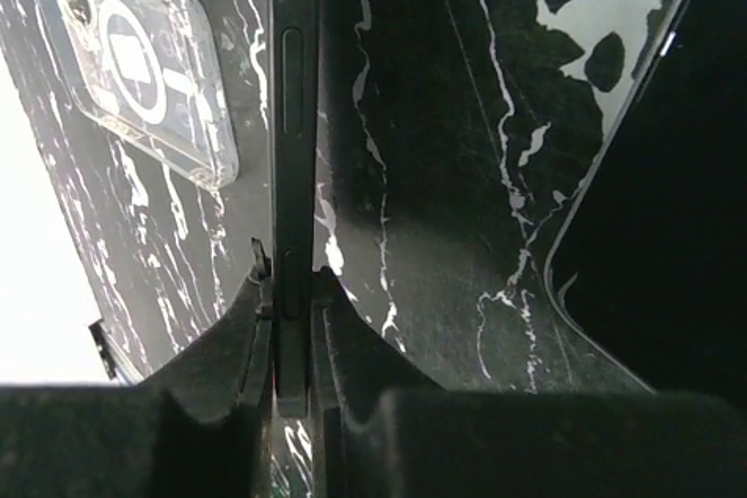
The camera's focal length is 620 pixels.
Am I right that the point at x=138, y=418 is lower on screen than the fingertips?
yes

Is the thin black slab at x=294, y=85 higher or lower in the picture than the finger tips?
higher

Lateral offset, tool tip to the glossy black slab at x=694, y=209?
2.4 in to the right

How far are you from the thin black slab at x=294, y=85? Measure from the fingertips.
2.4 in

